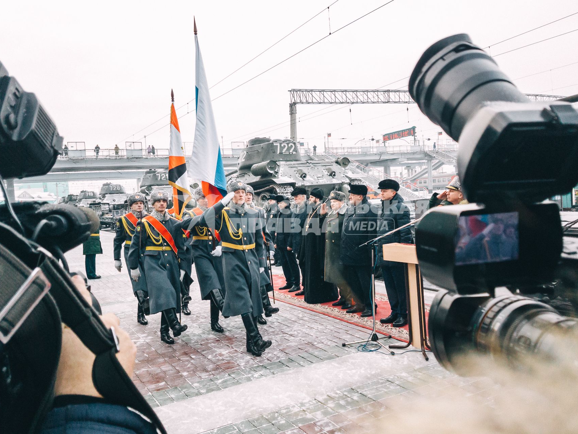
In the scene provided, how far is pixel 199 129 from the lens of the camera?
259 inches

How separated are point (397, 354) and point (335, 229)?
2.95 m

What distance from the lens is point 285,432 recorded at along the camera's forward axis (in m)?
3.24

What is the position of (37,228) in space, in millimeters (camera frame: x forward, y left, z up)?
(1168, 628, -28)

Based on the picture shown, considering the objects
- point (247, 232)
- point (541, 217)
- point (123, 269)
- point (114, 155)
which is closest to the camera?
point (541, 217)

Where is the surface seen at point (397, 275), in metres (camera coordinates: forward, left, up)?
(6.17, -1.46, -0.78)

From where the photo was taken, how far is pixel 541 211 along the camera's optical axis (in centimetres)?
104

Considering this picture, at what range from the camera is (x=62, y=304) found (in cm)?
104

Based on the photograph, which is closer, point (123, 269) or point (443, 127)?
point (443, 127)

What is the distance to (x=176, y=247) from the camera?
648 centimetres

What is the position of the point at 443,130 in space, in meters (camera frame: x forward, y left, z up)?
(1.21, -0.41, 0.23)

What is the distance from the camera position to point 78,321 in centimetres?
107

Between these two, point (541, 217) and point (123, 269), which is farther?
point (123, 269)

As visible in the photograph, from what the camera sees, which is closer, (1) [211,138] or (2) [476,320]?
(2) [476,320]

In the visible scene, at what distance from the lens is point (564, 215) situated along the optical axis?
15071 mm

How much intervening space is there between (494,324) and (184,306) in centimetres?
711

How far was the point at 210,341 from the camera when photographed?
19.0 ft

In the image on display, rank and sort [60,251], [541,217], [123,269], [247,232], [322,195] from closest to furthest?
[541,217] < [60,251] < [247,232] < [322,195] < [123,269]

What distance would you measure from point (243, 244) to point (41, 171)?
4181mm

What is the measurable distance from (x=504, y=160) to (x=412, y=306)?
13.6 feet

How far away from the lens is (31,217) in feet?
4.07

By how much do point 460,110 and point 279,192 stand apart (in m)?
11.4

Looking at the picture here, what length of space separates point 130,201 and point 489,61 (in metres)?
7.11
